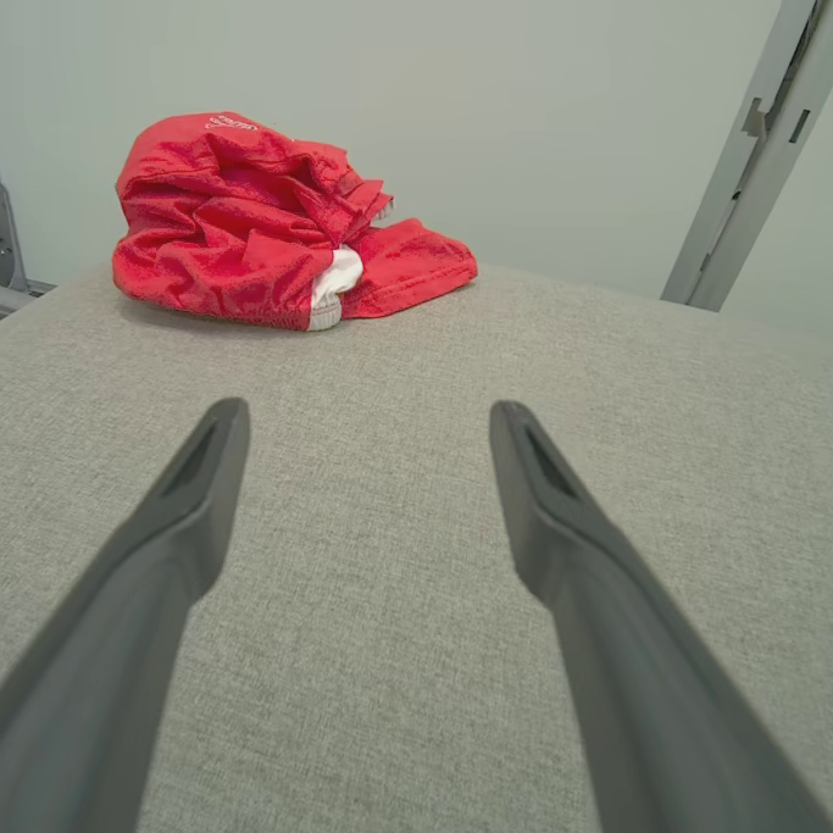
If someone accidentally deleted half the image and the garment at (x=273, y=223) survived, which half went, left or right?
Right.
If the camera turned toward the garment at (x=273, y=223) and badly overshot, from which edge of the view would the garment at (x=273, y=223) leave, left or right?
Right.
